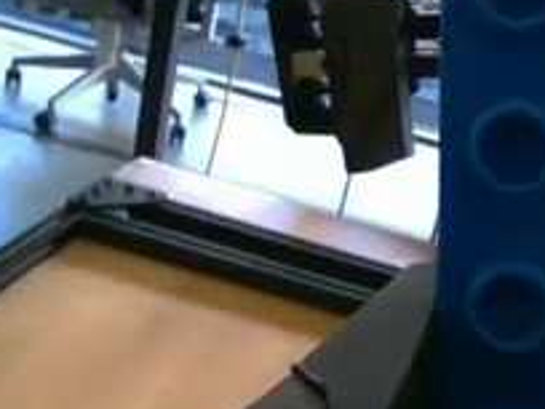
**Question:** From the camera, how far is the spot at pixel column 495, row 260?
**Answer:** 8.7 cm.

**Question:** The spot at pixel column 121, row 212 — depth?
**Answer:** 80.0 cm.

**Question:** What's the camera depth reading for the spot at pixel column 287, row 327?
**Answer:** 70.7 cm.

**Question:** How far is the spot at pixel column 335, row 68 from me, looking through this camera?
**Answer:** 32.9 cm.

**Question:** Of the spot at pixel column 468, row 30 and the spot at pixel column 297, row 172, which lies nearer to the camera?
**Answer:** The spot at pixel column 468, row 30.

**Question:** What's the straight distance from the spot at pixel column 335, row 68 over to the spot at pixel column 121, row 212?
**Answer:** 49.7 cm.

